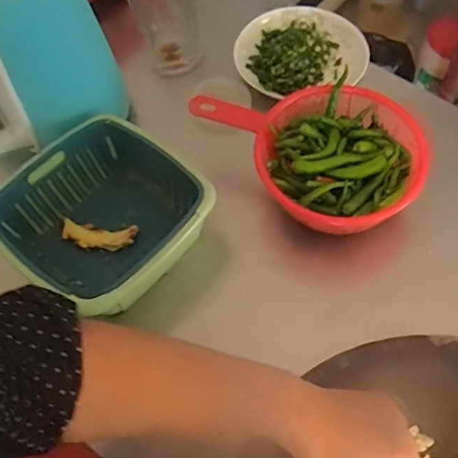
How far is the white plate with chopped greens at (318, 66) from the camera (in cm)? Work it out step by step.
Endpoints: (234, 64), (365, 38)
Physical size ≈ 18.9 cm
Size in the image = √((365 − 234)² + (64 − 38)²) = 134 px
Focal length ≈ 540 px
Distance from the camera = focal length × physical size / size in the image = 540 × 18.9 / 134 = 76.2 cm
